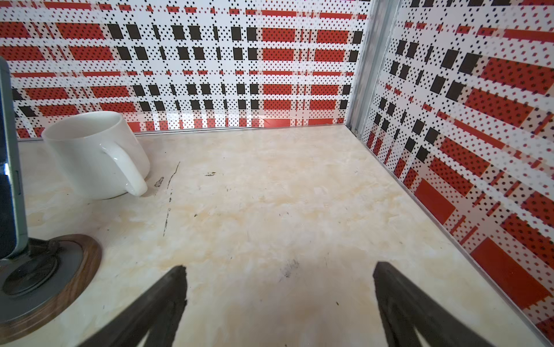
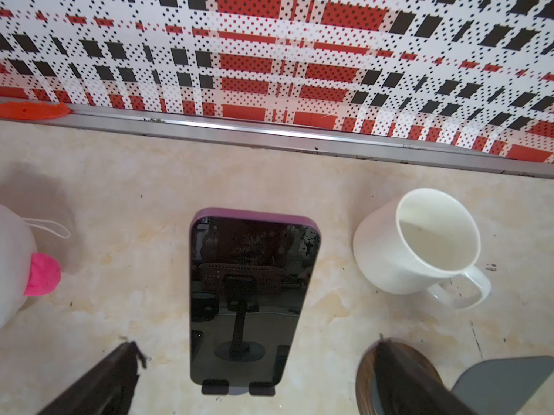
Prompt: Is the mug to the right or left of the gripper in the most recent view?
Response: Right

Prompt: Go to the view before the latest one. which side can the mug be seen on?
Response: Left

